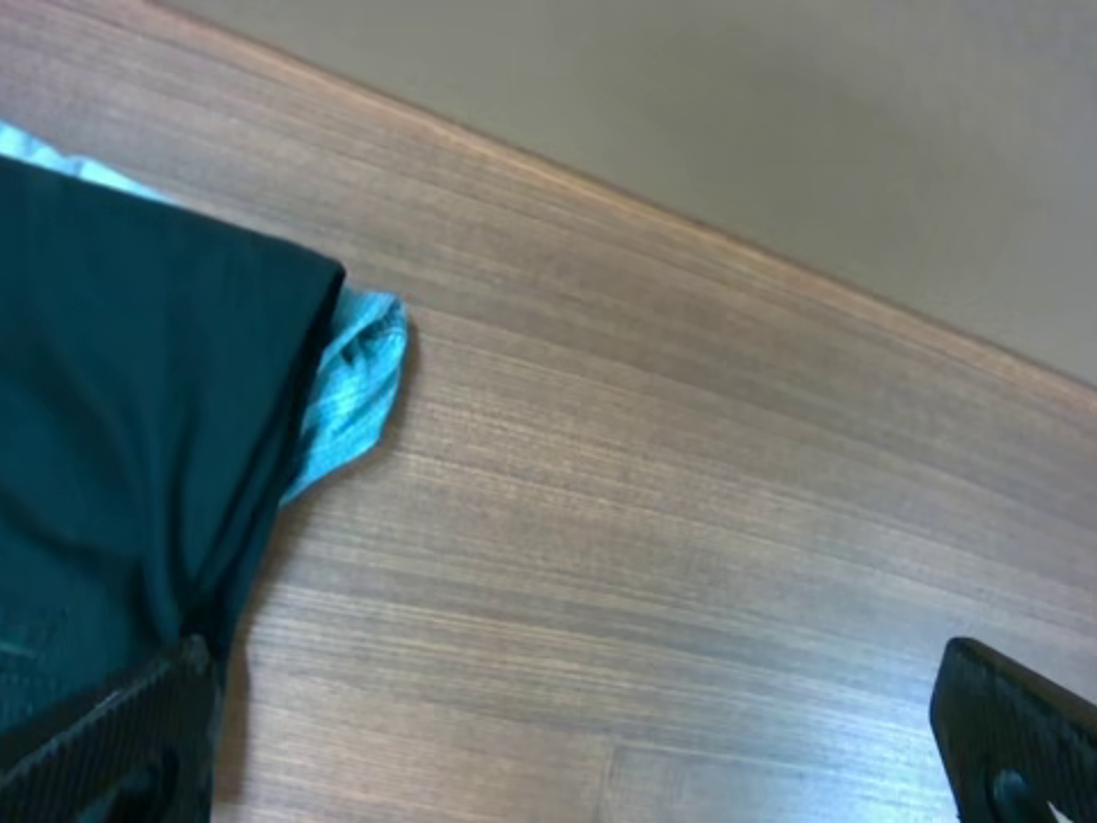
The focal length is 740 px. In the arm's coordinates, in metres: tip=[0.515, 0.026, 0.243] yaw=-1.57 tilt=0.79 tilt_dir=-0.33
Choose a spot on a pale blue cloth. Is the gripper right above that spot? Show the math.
Pale blue cloth: pixel (357, 376)
Going straight down, the gripper lands at: (401, 638)
Offset right in the picture ~ -0.029 m
Offset up in the picture ~ 0.108 m
Picture right, in the arm's axes = (cos(yaw), sin(yaw)) = (cos(-1.57), sin(-1.57)) = (0.001, -1.000)
Picture up, in the arm's axes = (-sin(yaw), cos(yaw)) = (1.000, 0.001)
Move = offset right * picture right + offset up * picture up = -0.029 * (0.001, -1.000) + 0.108 * (1.000, 0.001) = (0.108, 0.029) m
Target = tip + move = (0.515, 0.026) + (0.108, 0.029) = (0.623, 0.055) m
Length of the move = sqrt(0.108**2 + 0.029**2) = 0.112 m
Lined up (within 0.02 m)? 0.112 >= 0.02, so no
